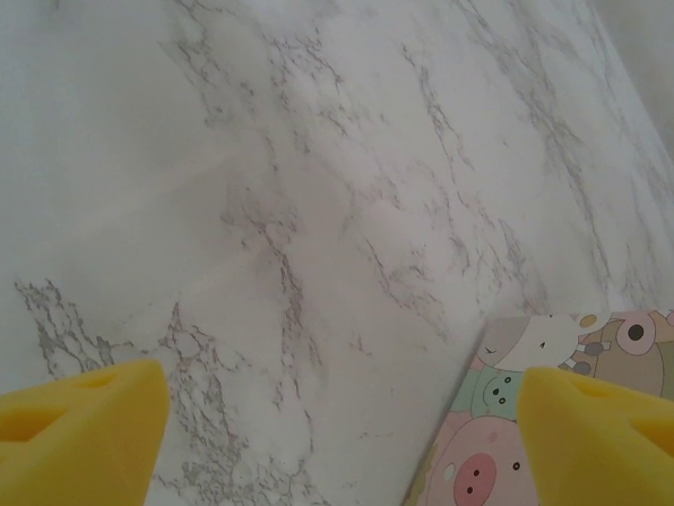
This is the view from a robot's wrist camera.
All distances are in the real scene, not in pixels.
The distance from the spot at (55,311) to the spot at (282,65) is 6.6 inches.
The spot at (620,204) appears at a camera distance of 16.7 inches.
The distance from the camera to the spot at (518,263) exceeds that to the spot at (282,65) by 3.1 inches.
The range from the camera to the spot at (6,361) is 6.1 inches.
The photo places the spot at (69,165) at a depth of 7.0 inches.
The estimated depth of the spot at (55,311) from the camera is 6.5 inches.
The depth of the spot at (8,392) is 6.1 inches.
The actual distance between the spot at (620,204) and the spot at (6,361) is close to 19.1 inches.
